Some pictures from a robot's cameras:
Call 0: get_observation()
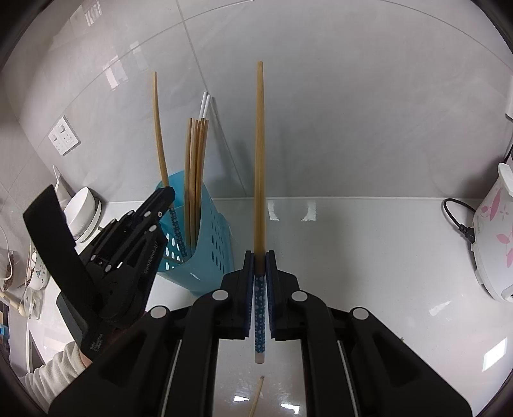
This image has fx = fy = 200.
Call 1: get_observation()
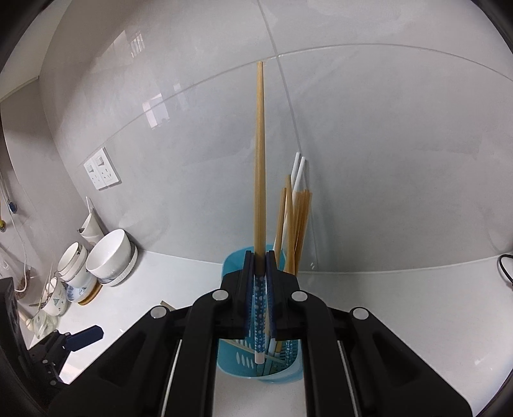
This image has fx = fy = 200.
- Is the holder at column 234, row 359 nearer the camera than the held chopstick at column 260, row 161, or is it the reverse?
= held chopstick
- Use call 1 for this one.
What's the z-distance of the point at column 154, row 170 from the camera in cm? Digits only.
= 29.3
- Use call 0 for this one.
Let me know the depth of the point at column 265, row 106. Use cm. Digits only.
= 22.9
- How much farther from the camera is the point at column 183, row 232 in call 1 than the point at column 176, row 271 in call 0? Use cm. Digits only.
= 19.1
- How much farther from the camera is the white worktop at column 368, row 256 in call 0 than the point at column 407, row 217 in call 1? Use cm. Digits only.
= 6.1
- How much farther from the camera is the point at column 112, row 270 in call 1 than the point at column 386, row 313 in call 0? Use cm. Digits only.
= 19.5
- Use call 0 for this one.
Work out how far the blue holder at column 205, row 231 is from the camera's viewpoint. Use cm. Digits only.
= 22.0
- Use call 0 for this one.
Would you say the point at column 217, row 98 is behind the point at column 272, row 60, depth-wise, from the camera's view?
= Yes
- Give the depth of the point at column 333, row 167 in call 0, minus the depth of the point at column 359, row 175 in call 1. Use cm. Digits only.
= 9.3
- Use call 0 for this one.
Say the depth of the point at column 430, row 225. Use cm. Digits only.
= 26.5
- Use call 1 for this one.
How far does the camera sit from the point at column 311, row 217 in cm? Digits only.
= 25.7
